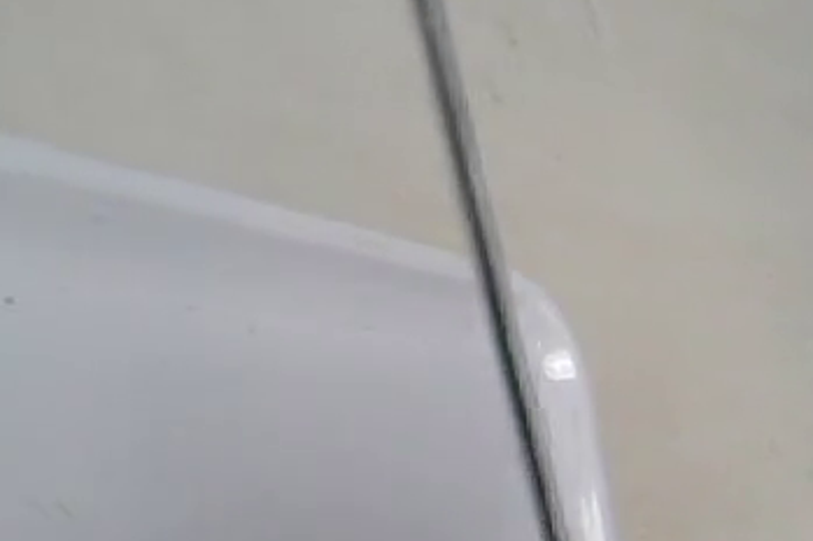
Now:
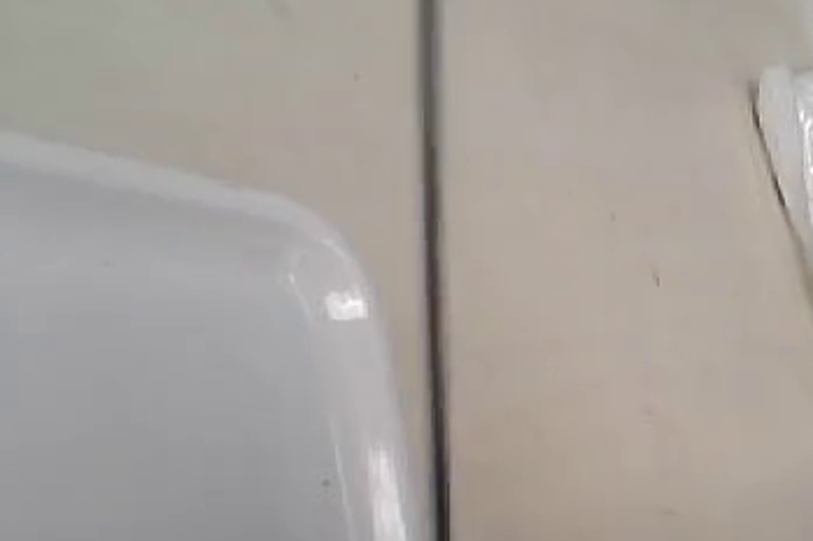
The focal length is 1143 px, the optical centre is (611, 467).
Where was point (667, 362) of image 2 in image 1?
out of view
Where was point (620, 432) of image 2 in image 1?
[787, 493]
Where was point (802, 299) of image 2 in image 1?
out of view
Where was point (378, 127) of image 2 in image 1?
[574, 203]
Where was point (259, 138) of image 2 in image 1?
[477, 215]
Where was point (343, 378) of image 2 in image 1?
[549, 436]
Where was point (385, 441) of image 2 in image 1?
[593, 497]
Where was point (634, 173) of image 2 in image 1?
[796, 243]
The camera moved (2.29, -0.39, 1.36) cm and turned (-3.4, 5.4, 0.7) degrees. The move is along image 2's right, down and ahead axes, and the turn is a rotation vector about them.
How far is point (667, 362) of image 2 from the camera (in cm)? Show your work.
Same point in image 1: out of view, so can't triangulate
Estimated depth ≈ 48.5 cm
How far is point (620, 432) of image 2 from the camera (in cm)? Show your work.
Same point in image 1: (787, 493)
Lens distortion: small
Without the rotation = (787, 493) rotated by (3.4, -5.4, -0.7) degrees = (678, 424)
Disparity in x = 678 - 620 = 58 px
Pixels from centre = 678 - 611 = 67 px
Depth = (focal length * move right - pixels from centre * move ahead) / disparity = (1143 * 2.29 - 67 * 1.36) / 58 = (2617.47 - 91.12) / 58 = 2526.35 / 58 = 43.6 cm
